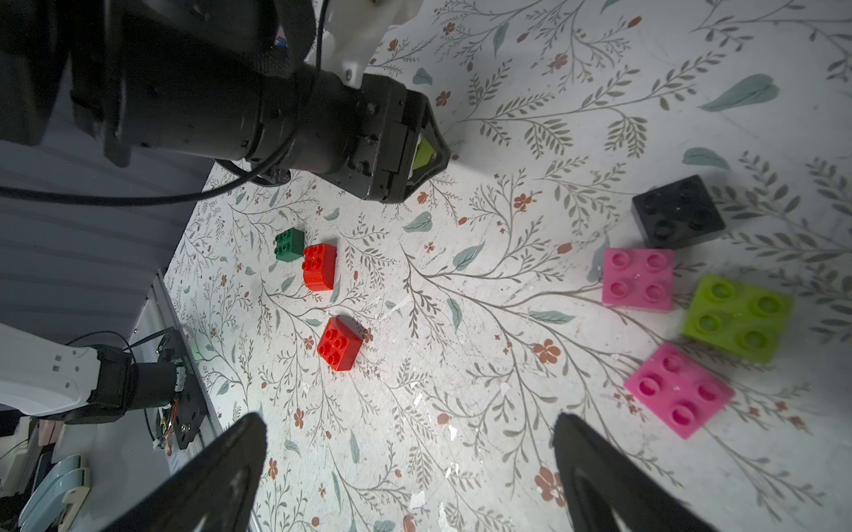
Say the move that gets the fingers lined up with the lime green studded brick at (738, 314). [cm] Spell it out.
Right by sixteen centimetres / up by zero centimetres.
